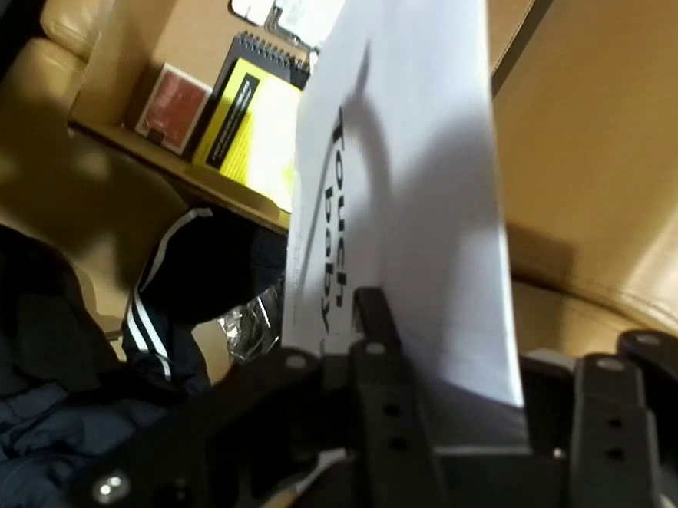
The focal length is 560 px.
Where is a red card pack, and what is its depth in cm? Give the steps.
Location: (173, 109)
Edges: (149, 98), (197, 121)
Size in the image = √((197 − 149)² + (121 − 98)²) = 53 px
Actual size ≈ 6.7 cm
Depth = focal length × actual size / size in the image = 560 × 6.7 / 53 = 70.8 cm
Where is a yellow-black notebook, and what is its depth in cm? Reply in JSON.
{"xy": [259, 121], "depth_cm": 70.0}
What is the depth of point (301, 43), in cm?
69.6
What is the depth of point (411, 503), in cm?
7.4
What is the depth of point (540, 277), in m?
0.421
